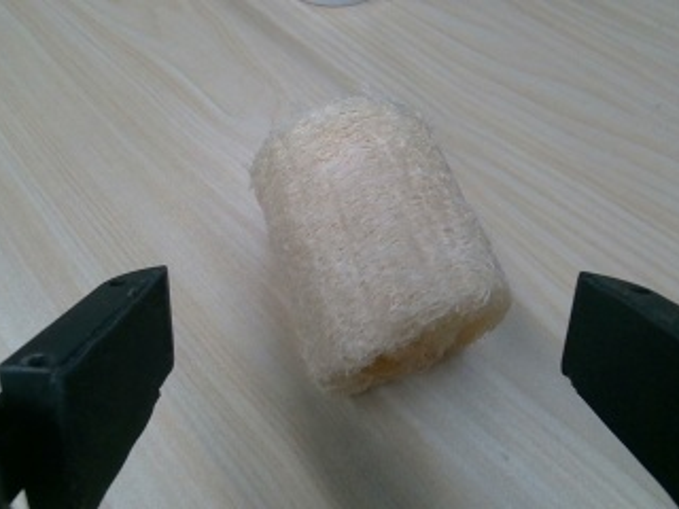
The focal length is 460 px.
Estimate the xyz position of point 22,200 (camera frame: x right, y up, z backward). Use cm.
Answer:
(-13.1, 2.2, -18.4)

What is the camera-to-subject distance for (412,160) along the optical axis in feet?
0.424

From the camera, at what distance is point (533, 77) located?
0.240 m

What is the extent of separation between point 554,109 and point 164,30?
0.672ft

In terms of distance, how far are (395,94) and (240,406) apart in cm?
16.2

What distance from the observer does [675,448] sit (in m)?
0.068

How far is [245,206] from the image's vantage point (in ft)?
0.618

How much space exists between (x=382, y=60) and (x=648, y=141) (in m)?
0.133

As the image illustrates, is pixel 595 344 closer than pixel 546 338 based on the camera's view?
Yes

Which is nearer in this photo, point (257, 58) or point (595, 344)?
point (595, 344)

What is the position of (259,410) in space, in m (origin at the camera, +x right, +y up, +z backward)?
(-0.026, -0.051, -0.149)

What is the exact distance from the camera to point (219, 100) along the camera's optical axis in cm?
21.8

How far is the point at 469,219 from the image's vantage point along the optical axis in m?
0.122

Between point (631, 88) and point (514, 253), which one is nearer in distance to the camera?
point (514, 253)

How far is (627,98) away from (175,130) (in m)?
0.223

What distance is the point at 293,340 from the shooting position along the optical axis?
0.530ft

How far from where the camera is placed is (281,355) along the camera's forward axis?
15.9 centimetres

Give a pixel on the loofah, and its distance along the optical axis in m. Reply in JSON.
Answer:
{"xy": [378, 240], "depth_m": 0.115}
